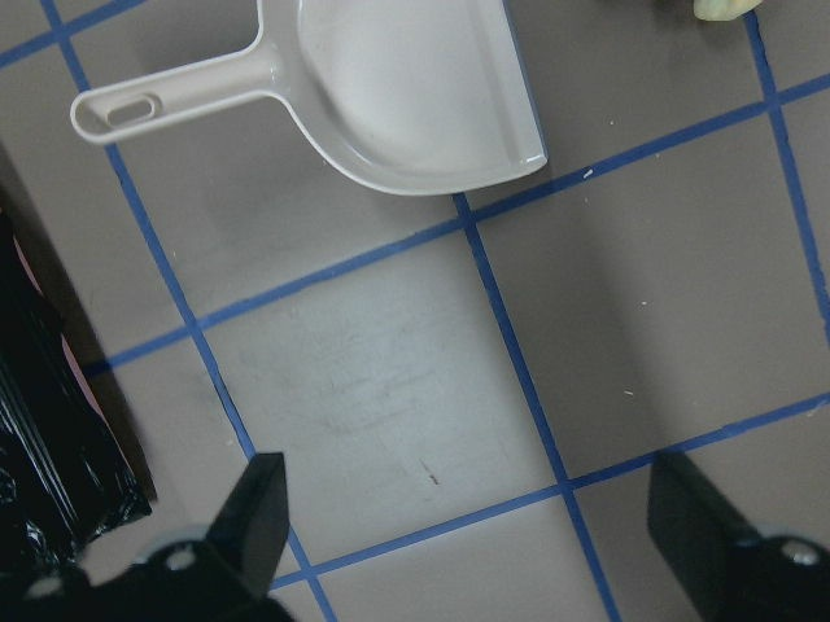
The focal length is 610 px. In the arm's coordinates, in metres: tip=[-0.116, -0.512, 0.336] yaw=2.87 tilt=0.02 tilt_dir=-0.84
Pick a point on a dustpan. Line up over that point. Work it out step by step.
Dustpan: at (405, 91)
Where the gripper would land: (458, 278)
Gap right in the image ≈ -0.038 m
Gap up in the image ≈ 0.142 m
Image right, in the arm's axes = (cos(yaw), sin(yaw)) = (cos(2.87), sin(2.87)) = (-0.963, 0.268)
Image up, in the arm's axes = (-sin(yaw), cos(yaw)) = (-0.268, -0.963)
Move = gap right · image right + gap up · image up = -0.038 · (-0.963, 0.268) + 0.142 · (-0.268, -0.963) = (-0.001, -0.147) m
New position = tip + move = (-0.116, -0.512) + (-0.001, -0.147) = (-0.117, -0.659) m
Distance to move = √((-0.001)² + (-0.147)²) = 0.147 m
Already lined up (within 0.02 m)? 0.147 ≥ 0.02, so no
